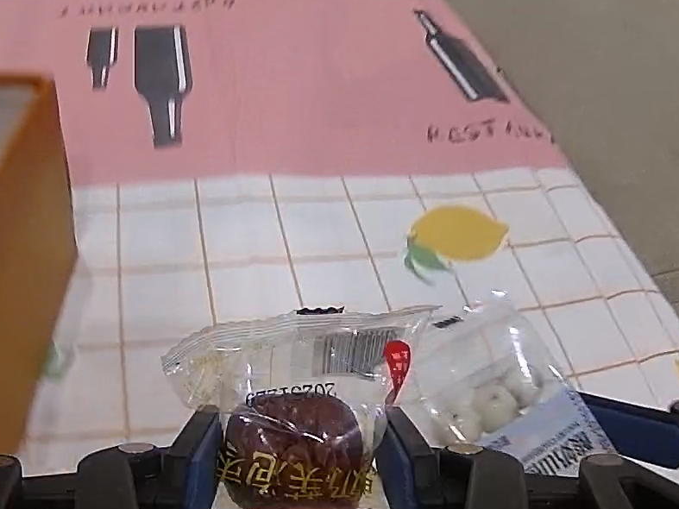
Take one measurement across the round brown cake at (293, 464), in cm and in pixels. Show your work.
Physical span ≈ 2.5 cm
Edges: (290, 508), (298, 394)
Span in the image = √((298 − 290)² + (508 − 394)²) = 114 px
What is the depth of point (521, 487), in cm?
8.8
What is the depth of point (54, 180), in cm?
28.7
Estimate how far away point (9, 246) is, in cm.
23.6
